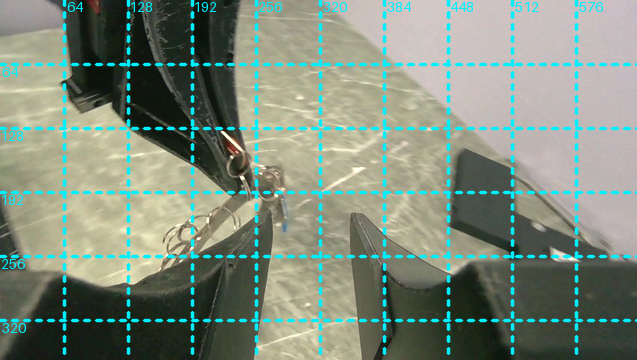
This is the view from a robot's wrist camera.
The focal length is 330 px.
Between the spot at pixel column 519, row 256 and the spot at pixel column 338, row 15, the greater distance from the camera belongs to the spot at pixel column 338, row 15.
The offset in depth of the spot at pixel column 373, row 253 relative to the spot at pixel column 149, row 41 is -56 mm.
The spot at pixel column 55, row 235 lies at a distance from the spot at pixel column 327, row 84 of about 480 mm.
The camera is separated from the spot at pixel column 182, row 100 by 161 mm.
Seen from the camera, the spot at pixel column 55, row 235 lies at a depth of 368 mm.
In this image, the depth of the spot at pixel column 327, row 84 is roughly 633 mm.
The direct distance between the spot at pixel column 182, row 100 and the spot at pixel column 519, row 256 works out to 498 mm.
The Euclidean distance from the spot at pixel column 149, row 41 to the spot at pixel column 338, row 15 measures 743 mm.
